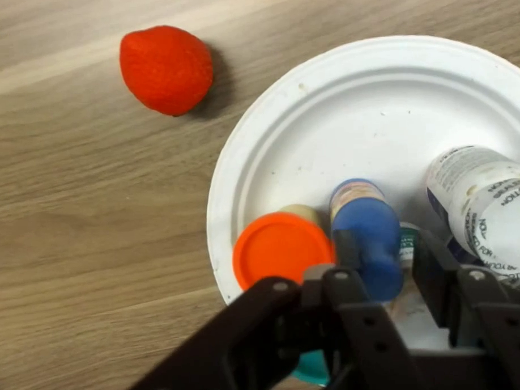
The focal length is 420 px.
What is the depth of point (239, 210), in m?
0.247
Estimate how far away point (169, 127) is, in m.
0.249
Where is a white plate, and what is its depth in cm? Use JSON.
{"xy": [398, 56], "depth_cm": 21.0}
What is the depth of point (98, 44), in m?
0.238
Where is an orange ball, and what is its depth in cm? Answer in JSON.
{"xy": [165, 70], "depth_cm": 19.8}
